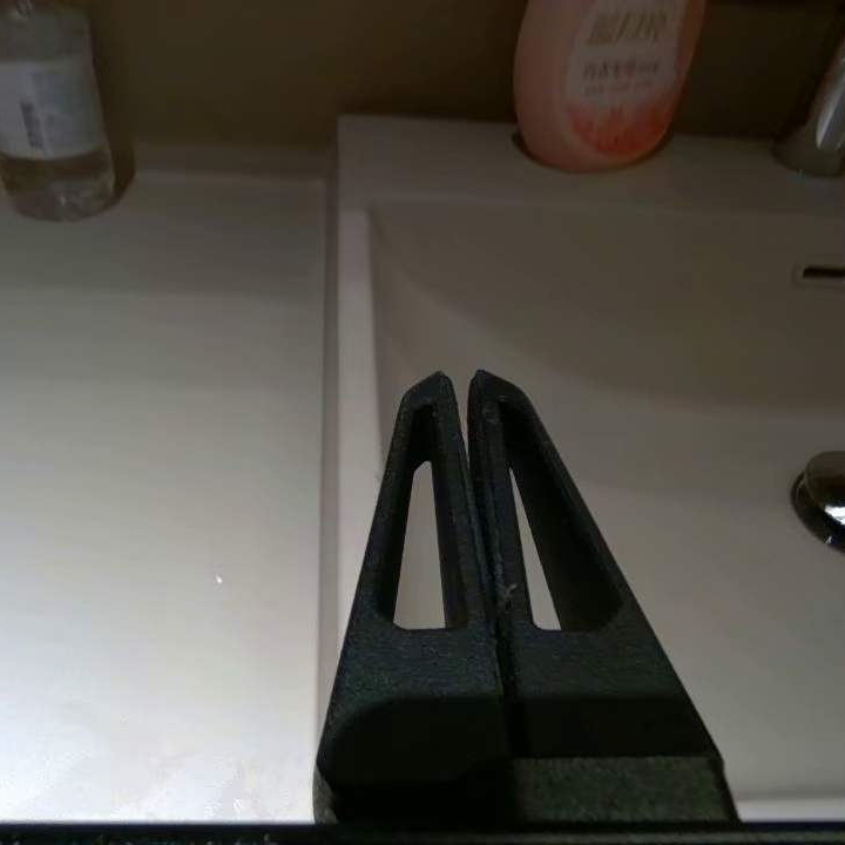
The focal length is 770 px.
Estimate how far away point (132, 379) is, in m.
0.38
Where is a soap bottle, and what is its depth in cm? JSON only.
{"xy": [29, 45], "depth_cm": 40.5}
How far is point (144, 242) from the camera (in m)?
0.47
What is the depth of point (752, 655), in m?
0.37
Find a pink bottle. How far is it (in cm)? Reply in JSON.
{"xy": [603, 48], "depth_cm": 40.2}
